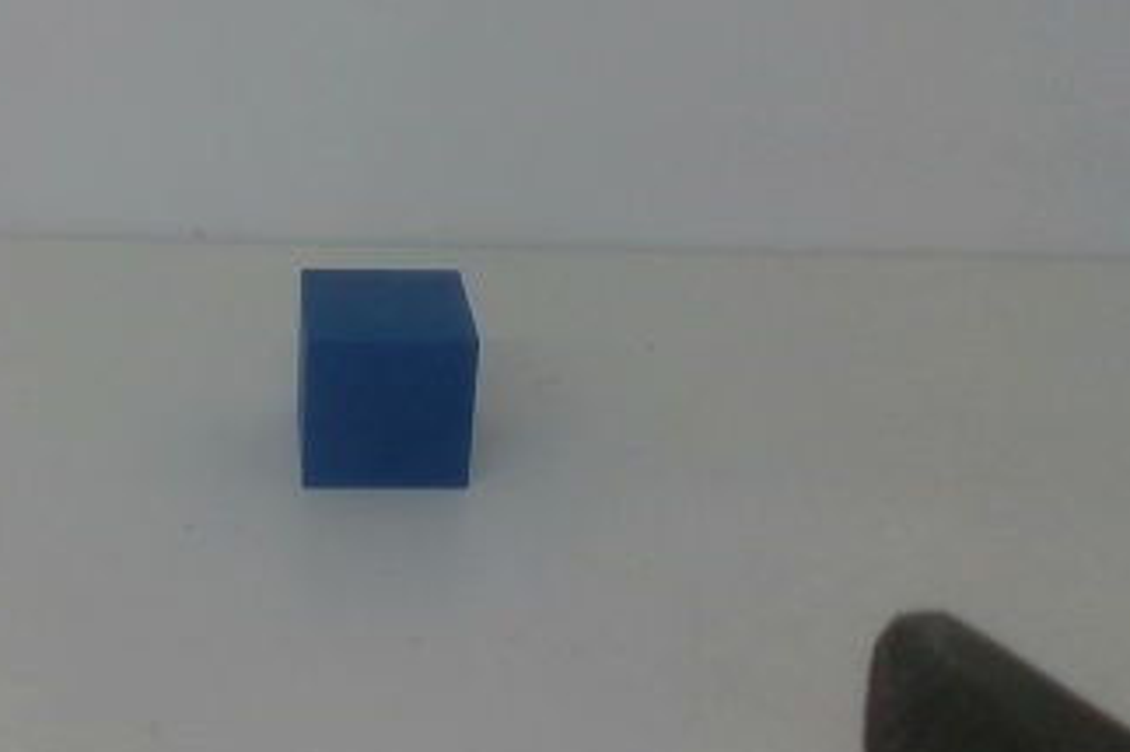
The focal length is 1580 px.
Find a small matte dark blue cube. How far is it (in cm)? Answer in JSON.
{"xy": [390, 337], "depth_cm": 46.5}
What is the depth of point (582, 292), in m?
0.62
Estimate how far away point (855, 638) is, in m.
0.43
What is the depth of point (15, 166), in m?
0.64
